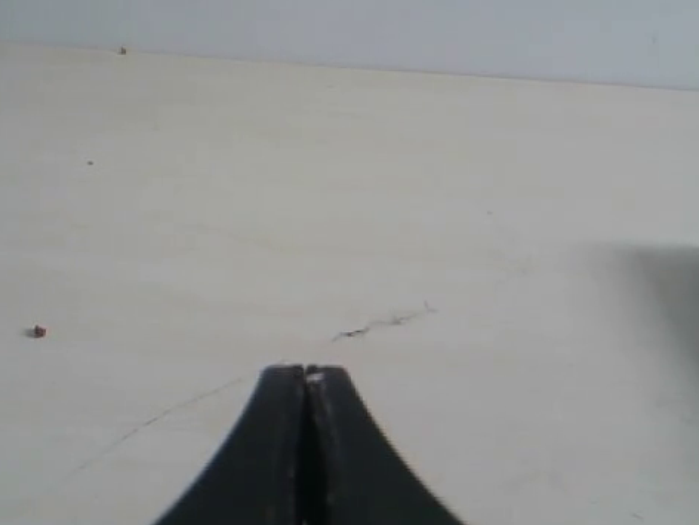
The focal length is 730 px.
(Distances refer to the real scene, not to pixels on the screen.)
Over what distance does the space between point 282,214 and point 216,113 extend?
0.154m

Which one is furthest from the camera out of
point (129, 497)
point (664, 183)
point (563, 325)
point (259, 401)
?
point (664, 183)

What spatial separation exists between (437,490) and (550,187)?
0.274 metres

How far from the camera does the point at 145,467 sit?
0.315 meters

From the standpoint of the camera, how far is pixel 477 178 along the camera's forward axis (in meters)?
0.527

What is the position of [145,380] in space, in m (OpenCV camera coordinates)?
(-0.099, 0.057, 0.354)

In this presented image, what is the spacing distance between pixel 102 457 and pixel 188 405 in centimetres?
4.5

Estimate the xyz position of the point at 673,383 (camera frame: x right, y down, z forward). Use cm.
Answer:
(16.0, 5.9, 38.1)

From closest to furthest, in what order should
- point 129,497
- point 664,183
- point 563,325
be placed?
point 129,497 → point 563,325 → point 664,183

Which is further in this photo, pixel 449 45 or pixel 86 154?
pixel 449 45

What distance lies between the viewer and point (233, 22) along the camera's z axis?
65.1 centimetres

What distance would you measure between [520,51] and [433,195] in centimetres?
24.0

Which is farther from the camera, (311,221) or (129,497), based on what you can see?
(311,221)

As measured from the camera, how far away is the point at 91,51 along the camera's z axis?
0.663 meters

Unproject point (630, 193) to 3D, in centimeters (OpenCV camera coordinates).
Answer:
(19.5, -4.9, 52.5)

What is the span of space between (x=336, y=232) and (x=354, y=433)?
0.371 meters

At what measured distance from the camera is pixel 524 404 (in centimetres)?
36.2

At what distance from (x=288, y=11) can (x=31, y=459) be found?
1.509ft

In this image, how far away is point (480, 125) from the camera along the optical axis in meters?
0.597

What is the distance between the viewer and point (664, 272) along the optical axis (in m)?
0.454

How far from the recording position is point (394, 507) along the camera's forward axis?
78 millimetres

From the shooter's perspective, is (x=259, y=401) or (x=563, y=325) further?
(x=563, y=325)

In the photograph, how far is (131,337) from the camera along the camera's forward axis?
1.231 ft
